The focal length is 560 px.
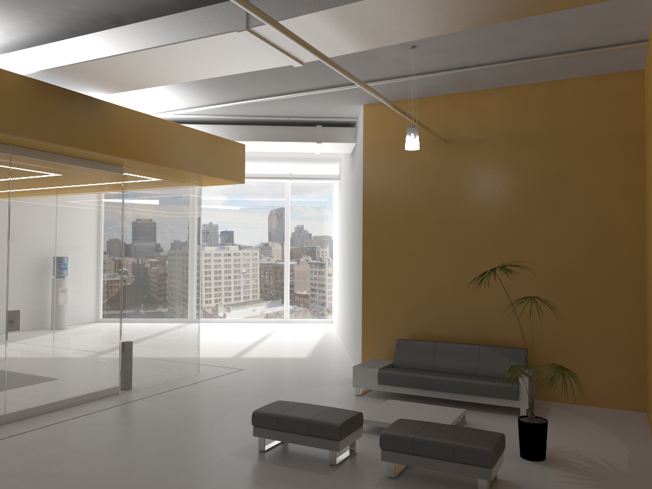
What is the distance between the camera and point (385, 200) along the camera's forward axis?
9071 millimetres

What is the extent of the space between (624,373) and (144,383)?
22.3 ft

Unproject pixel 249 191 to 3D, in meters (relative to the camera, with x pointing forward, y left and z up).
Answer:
(17.24, 2.32, 1.62)

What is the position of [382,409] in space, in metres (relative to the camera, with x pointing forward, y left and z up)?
(6.84, -0.69, -1.99)

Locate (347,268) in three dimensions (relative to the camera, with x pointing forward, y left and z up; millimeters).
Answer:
(11988, -466, -507)

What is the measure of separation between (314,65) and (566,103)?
11.7 ft

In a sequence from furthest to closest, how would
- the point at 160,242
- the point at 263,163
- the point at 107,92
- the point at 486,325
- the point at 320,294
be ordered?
the point at 320,294
the point at 263,163
the point at 160,242
the point at 486,325
the point at 107,92

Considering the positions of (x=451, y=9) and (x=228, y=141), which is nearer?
(x=451, y=9)

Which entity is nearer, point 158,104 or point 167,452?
point 167,452

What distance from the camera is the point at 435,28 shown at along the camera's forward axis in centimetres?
508

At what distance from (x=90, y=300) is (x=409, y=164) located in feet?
16.7

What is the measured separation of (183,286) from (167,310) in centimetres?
50

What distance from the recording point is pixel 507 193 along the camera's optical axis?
8.20 meters

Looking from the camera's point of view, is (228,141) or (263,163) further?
(263,163)

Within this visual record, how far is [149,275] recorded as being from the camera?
866 centimetres

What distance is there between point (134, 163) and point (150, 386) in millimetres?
3362

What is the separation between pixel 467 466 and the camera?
15.5 feet

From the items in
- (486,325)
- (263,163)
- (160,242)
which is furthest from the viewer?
(263,163)

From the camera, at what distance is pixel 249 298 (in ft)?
56.3

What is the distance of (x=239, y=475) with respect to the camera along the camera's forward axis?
5096 mm

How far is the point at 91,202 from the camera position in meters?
7.72

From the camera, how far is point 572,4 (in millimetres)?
4642

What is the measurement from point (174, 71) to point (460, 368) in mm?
5389
